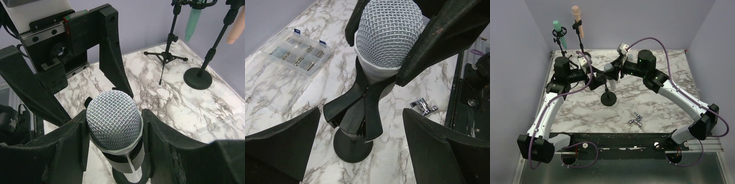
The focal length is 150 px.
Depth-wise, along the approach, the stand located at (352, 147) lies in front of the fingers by 2.6 in.
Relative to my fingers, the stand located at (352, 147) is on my left.
